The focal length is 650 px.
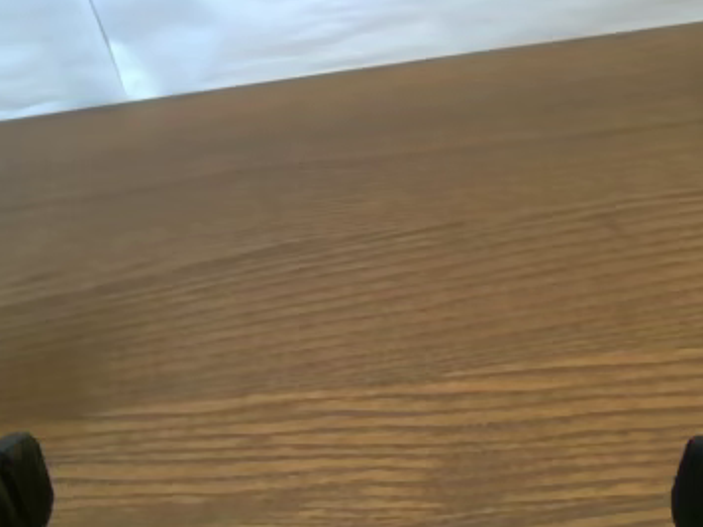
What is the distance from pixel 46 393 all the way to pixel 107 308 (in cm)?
6.6

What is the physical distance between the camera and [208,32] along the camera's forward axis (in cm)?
59.5

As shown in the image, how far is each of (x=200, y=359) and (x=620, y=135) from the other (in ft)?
1.087

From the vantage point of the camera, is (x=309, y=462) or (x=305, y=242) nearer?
(x=309, y=462)

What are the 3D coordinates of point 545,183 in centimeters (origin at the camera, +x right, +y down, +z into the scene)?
(13.0, -5.4, 43.2)

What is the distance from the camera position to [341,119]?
21.44 inches

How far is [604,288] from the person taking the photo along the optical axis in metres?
0.349

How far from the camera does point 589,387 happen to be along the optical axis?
0.299m

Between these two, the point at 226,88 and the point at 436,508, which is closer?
the point at 436,508

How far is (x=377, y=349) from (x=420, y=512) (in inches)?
3.72

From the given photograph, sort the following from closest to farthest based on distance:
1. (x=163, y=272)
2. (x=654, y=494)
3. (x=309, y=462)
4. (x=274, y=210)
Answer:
1. (x=654, y=494)
2. (x=309, y=462)
3. (x=163, y=272)
4. (x=274, y=210)

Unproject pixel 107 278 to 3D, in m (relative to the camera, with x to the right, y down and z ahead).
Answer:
(-0.156, 0.010, 0.418)

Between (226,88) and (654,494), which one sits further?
(226,88)

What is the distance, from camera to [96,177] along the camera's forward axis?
0.528 meters

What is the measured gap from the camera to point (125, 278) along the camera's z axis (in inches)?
16.35

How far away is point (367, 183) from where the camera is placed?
0.463 meters

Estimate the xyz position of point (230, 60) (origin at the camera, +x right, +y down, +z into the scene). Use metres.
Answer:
(-0.113, -0.191, 0.612)

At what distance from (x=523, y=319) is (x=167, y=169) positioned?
0.316 meters

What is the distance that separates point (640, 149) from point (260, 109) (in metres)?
0.317

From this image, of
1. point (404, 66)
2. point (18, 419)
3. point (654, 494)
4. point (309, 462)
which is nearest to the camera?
point (654, 494)

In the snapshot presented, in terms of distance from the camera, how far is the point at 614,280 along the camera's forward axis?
35.1 centimetres

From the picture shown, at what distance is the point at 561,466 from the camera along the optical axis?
0.270 m

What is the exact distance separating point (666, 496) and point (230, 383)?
20.5 centimetres
